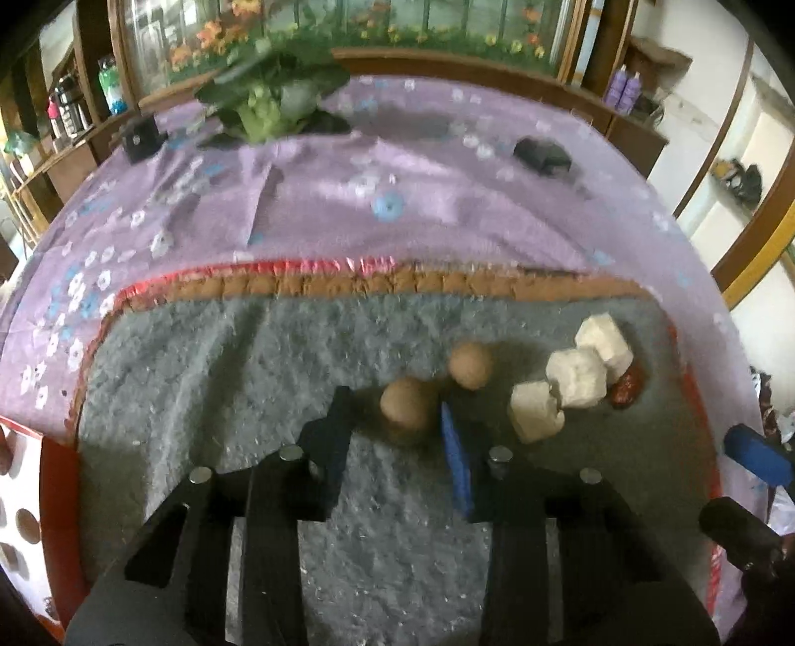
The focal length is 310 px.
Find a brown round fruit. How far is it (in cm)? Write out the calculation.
Pixel: (470, 364)
Edges: (470, 342), (470, 389)
Size in pixels = 389 - 342 = 47 px
True size: about 1.9 cm
Depth = focal length * true size / size in pixels = 310 * 1.9 / 47 = 12.5 cm
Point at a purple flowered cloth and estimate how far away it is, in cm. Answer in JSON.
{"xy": [426, 180], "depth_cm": 19.9}
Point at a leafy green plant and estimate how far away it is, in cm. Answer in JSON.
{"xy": [269, 93], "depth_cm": 20.5}
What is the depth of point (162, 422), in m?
0.110
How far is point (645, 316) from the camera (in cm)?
15.3
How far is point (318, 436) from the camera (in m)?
0.085
